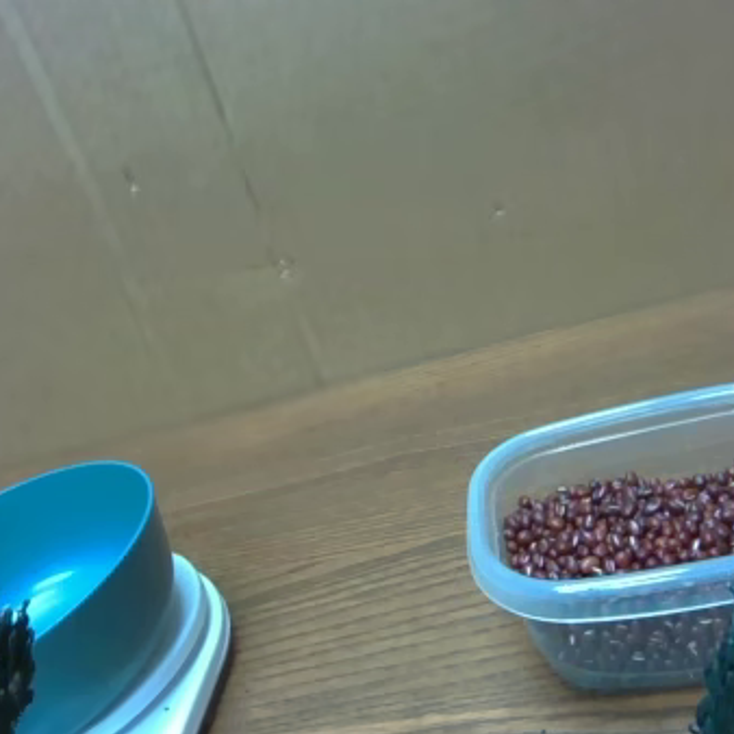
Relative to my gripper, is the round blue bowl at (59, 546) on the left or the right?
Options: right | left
left
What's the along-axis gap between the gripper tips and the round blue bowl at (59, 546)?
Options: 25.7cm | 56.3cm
25.7cm
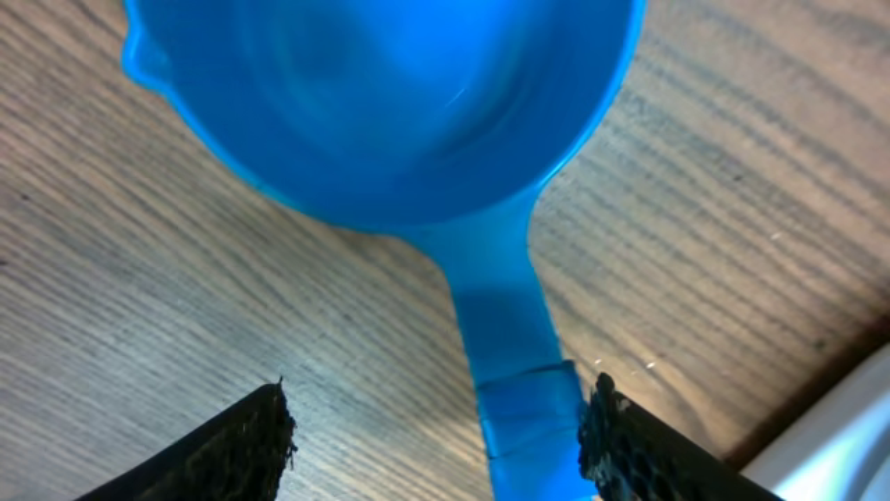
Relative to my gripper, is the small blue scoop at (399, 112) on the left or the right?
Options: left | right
left
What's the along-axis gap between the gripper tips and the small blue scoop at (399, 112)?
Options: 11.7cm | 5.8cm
5.8cm
